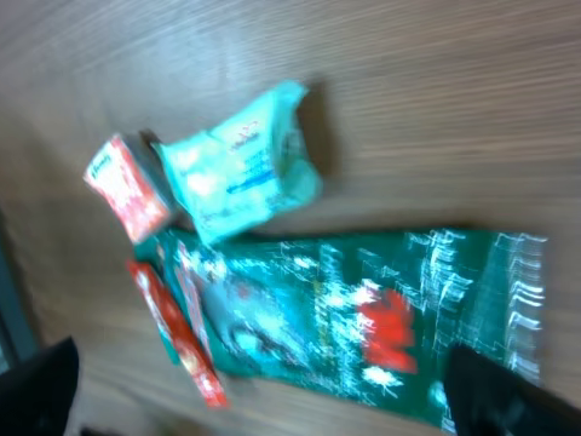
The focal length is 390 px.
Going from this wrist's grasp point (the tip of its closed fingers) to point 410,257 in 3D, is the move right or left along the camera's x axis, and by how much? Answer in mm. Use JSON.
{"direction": "right", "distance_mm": 77}

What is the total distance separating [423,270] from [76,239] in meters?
0.337

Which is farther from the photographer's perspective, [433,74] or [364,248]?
[364,248]

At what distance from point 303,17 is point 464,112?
0.102m

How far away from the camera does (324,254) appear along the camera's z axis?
0.847ft

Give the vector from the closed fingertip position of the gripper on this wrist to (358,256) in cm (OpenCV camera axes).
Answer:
(4.9, -1.1, 15.4)

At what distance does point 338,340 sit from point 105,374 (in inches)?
13.46

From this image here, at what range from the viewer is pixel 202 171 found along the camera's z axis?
0.254 meters

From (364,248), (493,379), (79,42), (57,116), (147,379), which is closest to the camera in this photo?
(493,379)

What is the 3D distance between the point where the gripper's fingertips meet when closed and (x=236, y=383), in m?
0.297

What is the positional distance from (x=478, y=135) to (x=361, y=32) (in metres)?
0.082

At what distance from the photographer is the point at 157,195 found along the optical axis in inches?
11.24

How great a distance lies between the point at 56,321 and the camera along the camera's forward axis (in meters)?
0.471

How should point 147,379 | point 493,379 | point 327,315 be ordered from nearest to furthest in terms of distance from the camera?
point 493,379 → point 327,315 → point 147,379

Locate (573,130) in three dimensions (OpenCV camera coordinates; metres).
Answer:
(0.132, -0.041, 0.193)

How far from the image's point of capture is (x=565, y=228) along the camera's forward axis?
0.685 feet

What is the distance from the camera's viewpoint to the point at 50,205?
390mm

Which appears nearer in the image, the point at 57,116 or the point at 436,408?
the point at 436,408

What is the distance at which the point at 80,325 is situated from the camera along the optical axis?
44.9cm

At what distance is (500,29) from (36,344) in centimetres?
61.6

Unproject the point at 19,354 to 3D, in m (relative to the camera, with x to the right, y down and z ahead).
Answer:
(-0.360, 0.182, 0.494)

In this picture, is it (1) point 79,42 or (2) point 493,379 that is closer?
(2) point 493,379

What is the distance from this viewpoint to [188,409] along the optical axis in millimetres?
415

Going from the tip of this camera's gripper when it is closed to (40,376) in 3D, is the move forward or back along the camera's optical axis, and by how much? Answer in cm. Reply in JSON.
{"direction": "back", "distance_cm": 2.0}

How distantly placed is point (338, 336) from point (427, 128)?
144 mm

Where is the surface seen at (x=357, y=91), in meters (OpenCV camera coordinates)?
(0.038, -0.072, 0.226)

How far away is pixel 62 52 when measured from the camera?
30.8cm
